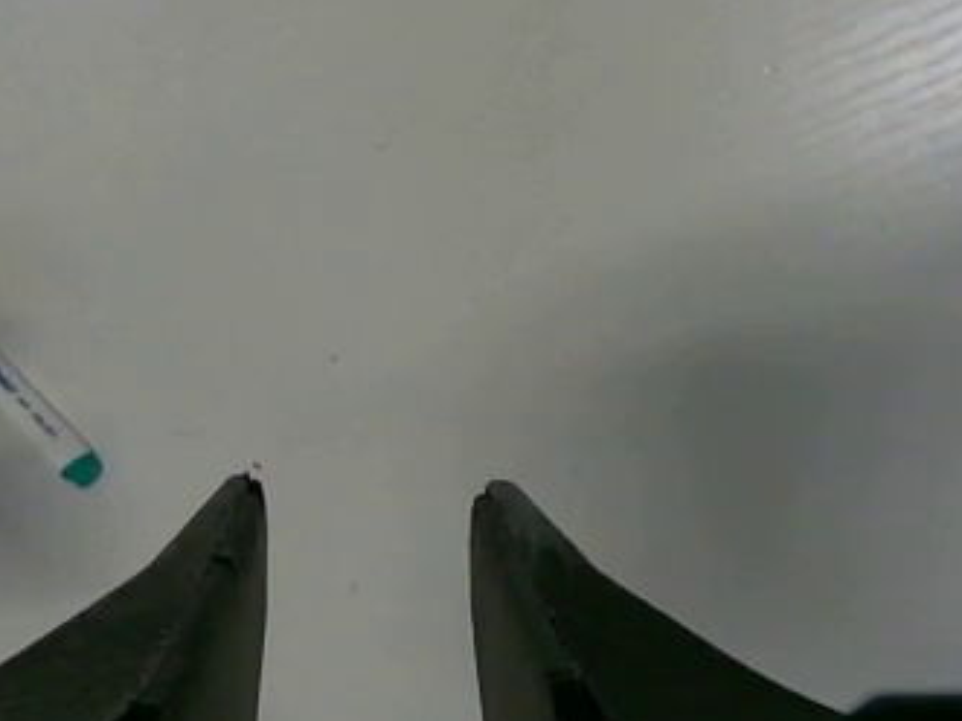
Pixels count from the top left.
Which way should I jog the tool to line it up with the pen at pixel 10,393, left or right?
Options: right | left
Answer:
left
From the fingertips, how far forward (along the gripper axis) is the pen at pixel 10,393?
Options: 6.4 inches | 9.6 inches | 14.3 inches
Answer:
6.4 inches
